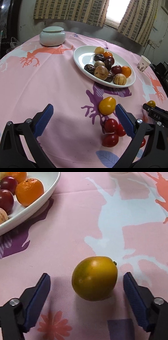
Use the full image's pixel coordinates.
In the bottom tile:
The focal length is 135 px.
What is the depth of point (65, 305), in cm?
11.7
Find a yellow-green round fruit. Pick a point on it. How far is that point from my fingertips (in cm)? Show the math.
Where the fingertips would meet: at (88, 277), depth ≈ 12.9 cm
Yellow-green round fruit: at (94, 281), depth ≈ 10.0 cm
Forward = object depth - fingertip depth = 10.0 - 12.9 = -2.9 cm
Right of the fingertips ≈ 0.5 cm
Down from the fingertips ≈ -0.5 cm
Straight-line distance = √(forward² + right² + down²) = √((-2.9)² + 0.5² + (-0.5)²) = 3.0 cm
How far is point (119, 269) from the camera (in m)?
0.137
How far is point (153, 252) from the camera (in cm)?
14.4
